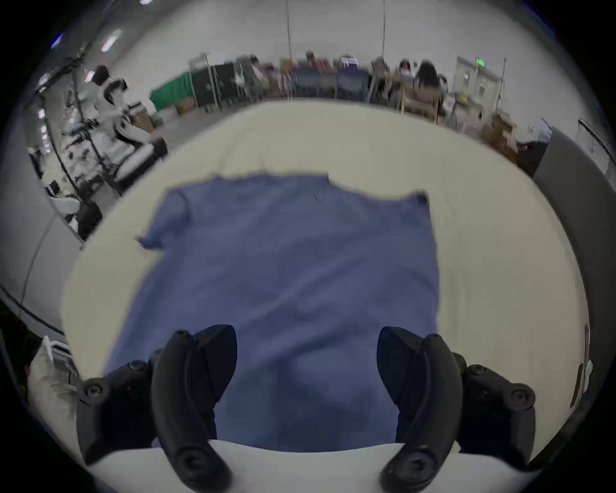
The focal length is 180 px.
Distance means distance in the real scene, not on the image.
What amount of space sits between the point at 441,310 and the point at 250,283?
0.754 ft

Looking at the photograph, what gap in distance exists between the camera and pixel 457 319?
16.1 centimetres

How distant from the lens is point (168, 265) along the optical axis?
0.215 meters

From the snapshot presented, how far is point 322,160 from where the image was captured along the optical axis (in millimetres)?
357

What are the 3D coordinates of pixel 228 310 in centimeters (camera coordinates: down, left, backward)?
(7.0, 8.9, -18.4)

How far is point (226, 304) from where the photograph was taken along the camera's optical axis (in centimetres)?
18.7

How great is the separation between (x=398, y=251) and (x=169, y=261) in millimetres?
321

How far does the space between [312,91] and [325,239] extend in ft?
14.052

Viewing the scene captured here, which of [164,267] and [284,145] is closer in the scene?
[164,267]

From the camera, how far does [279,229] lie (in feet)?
0.806

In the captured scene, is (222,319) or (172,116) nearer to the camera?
(222,319)

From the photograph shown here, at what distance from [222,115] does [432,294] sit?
401.5cm

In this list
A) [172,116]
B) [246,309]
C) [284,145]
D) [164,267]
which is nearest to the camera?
[246,309]

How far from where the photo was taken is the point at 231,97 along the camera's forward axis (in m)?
3.532

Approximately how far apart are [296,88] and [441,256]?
419.0 cm

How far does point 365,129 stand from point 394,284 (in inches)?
20.60

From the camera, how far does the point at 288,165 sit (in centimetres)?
34.7

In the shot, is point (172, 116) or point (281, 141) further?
point (172, 116)

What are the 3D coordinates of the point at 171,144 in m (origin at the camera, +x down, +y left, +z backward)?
(-1.623, 2.145, -2.037)

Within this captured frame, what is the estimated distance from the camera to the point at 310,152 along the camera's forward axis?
0.380 meters

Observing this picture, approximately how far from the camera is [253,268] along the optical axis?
8.38 inches

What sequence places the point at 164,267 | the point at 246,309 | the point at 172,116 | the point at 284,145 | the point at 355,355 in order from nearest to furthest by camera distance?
the point at 355,355 < the point at 246,309 < the point at 164,267 < the point at 284,145 < the point at 172,116

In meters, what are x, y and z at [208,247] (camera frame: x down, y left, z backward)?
(0.001, 0.140, -0.231)
